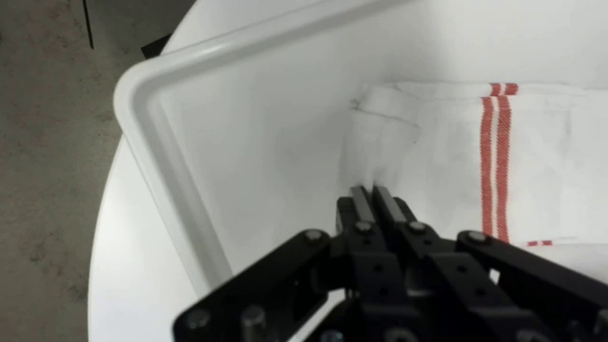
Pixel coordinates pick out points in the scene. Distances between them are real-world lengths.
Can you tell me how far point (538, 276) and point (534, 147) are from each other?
0.234 metres

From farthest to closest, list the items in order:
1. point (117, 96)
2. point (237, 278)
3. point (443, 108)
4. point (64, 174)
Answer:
point (64, 174) → point (443, 108) → point (117, 96) → point (237, 278)

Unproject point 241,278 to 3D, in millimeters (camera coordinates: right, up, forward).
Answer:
(-18, -30, 99)

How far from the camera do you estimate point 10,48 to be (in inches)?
37.25

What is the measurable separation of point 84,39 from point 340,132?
0.988m

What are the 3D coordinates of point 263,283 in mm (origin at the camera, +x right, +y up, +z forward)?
(-12, -31, 97)

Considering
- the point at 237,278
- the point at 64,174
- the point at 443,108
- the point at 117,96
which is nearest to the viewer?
the point at 237,278

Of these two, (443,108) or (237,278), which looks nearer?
(237,278)

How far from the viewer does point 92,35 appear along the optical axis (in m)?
0.968

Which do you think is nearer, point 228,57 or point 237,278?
point 237,278

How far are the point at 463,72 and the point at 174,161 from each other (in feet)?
0.839

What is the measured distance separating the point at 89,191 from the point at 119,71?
360mm

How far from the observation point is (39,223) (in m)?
1.012

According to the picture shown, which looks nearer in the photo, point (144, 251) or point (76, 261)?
point (144, 251)

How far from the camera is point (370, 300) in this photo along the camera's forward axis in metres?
0.086

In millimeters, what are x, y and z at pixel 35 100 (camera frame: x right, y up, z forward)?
(-752, 200, 970)

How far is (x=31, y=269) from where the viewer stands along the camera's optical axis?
1.025 meters

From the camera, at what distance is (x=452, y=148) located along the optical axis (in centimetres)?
28.8

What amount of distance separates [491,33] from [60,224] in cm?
116.8

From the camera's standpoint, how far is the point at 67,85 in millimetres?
976

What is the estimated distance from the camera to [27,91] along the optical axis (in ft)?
3.167

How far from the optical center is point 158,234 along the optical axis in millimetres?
293

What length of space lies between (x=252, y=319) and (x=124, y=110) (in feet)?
0.725
